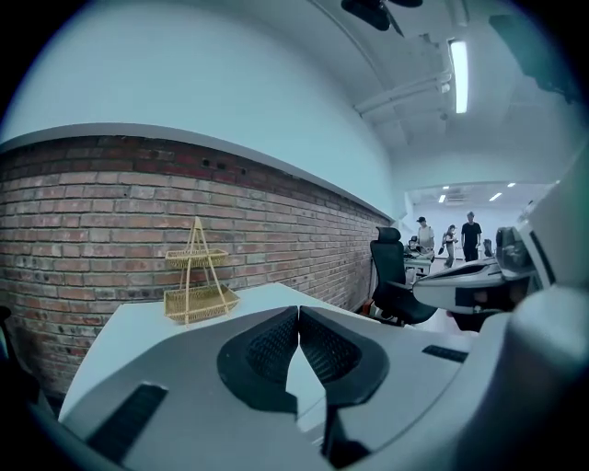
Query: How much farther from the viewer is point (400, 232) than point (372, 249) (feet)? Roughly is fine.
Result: 5
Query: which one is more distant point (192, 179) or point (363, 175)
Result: point (363, 175)
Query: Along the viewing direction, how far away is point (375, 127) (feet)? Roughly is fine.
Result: 6
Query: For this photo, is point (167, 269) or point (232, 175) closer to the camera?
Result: point (167, 269)
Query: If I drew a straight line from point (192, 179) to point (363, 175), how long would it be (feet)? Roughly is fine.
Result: 5
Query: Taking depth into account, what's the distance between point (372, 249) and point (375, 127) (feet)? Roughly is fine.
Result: 8
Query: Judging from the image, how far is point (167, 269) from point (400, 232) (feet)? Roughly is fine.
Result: 12
